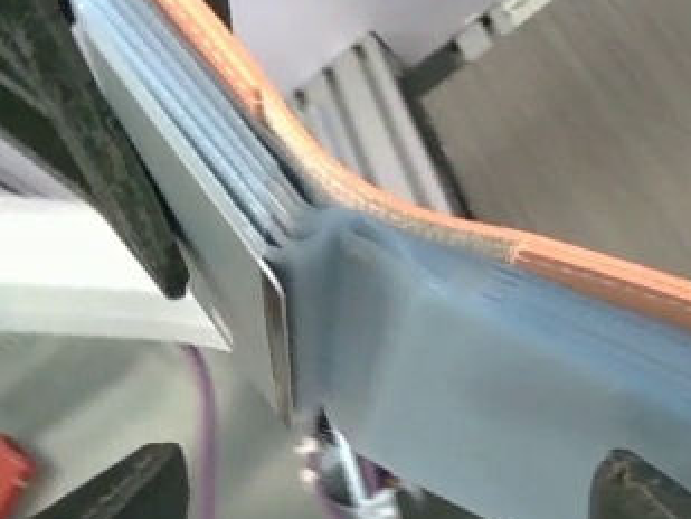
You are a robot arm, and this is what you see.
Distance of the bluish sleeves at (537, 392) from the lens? ~13.8 centimeters
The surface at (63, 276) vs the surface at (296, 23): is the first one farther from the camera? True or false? False
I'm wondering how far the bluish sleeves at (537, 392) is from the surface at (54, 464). ~69.3 centimeters
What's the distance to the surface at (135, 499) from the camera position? ~12.0 centimeters
